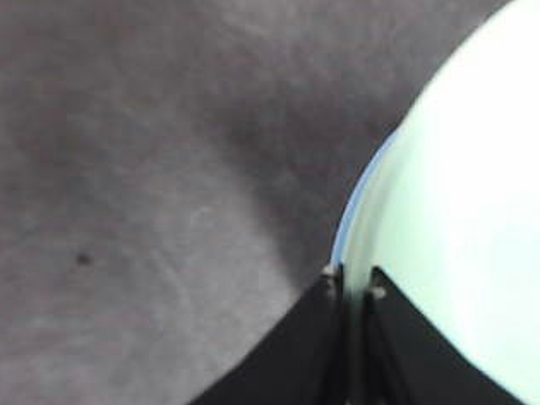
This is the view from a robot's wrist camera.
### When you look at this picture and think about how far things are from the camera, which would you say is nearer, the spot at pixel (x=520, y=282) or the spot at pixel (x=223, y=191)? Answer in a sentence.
The spot at pixel (x=520, y=282) is the nearer one.

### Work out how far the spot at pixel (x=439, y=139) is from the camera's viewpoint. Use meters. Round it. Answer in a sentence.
It's about 0.15 metres away.

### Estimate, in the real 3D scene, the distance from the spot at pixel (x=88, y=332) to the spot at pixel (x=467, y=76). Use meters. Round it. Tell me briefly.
approx 0.15 metres

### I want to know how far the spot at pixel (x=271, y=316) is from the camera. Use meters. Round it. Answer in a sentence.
The spot at pixel (x=271, y=316) sits about 0.25 metres away.

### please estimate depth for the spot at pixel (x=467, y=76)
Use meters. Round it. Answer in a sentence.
The depth is 0.14 metres.

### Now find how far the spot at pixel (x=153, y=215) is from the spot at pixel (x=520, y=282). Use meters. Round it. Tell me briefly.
approx 0.12 metres

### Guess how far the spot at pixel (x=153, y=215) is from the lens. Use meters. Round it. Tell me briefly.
Close to 0.25 metres.

